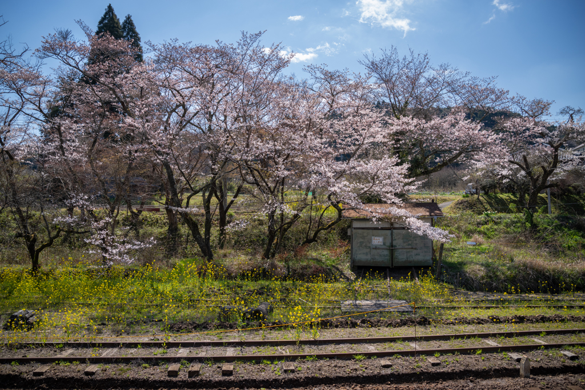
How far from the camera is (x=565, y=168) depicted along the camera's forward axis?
21.0 meters

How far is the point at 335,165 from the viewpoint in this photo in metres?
12.6

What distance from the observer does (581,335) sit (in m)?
7.43

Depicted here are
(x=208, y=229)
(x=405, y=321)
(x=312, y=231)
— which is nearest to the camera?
(x=405, y=321)

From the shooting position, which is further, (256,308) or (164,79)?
(164,79)

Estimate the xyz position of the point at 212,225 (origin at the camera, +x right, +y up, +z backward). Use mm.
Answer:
(-4643, -1752, -19078)

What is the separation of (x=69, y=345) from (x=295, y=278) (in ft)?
24.0

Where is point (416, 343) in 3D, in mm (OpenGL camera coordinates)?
(2540, -3051, -6773)

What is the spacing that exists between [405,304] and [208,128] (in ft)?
32.6

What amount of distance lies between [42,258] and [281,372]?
1332 centimetres

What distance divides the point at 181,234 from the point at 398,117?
46.6 feet

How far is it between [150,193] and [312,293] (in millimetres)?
12282

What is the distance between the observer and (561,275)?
464 inches

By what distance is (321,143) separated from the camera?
14906 mm

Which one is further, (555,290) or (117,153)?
(117,153)

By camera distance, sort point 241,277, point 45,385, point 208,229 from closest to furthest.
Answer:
point 45,385 → point 241,277 → point 208,229

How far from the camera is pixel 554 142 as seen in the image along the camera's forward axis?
731 inches

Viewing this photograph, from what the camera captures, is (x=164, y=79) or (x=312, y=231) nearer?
(x=164, y=79)

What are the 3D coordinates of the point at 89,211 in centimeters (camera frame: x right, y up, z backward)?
(-816, -67, -1328)

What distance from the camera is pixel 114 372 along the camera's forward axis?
566 cm

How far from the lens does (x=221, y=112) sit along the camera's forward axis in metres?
13.0

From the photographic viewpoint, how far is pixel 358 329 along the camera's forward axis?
303 inches

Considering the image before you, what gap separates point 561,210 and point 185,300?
77.7 feet
